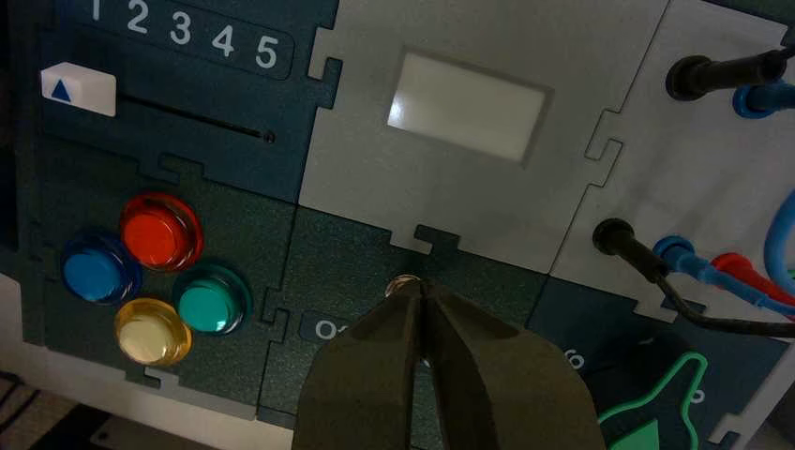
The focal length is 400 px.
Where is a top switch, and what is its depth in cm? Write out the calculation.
Pixel: (78, 86)
Opposite edges: (74, 105), (85, 67)
Apparent span = sqrt((85 - 74)**2 + (105 - 67)**2) = 40 px
Actual span ~ 1.3 cm
Depth = focal length * actual span / apparent span = 400 * 1.3 / 40 = 13.0 cm
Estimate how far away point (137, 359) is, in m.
0.163
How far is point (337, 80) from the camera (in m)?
0.129
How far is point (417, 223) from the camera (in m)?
0.143
